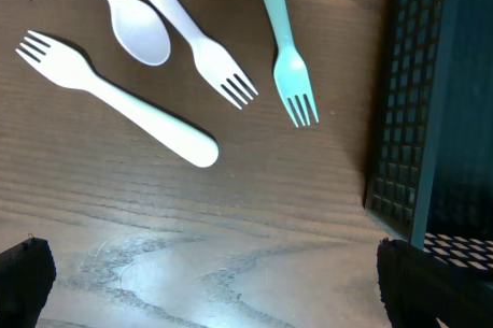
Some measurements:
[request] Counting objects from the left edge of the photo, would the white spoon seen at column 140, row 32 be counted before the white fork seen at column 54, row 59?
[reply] No
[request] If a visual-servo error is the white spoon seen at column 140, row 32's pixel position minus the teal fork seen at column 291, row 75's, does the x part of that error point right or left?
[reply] Left
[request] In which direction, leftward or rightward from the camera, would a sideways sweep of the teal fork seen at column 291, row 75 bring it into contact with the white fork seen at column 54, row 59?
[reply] Leftward
